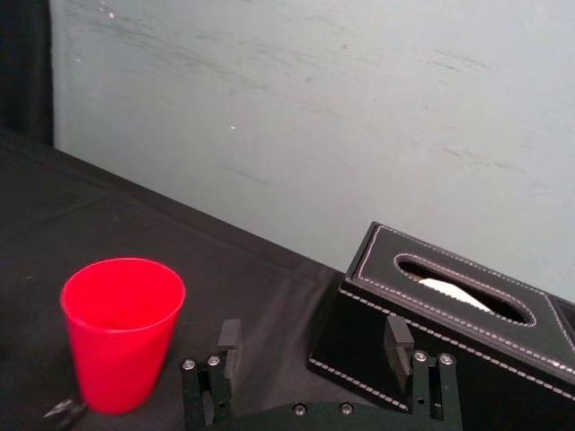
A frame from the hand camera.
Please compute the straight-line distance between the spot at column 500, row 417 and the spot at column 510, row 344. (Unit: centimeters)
5.6
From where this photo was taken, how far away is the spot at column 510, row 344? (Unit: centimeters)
23.3
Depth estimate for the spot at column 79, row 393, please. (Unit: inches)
8.8
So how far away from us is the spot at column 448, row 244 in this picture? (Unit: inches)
26.9
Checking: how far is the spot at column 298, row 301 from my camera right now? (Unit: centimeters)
36.8
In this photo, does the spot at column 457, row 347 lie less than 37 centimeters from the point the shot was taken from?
Yes.
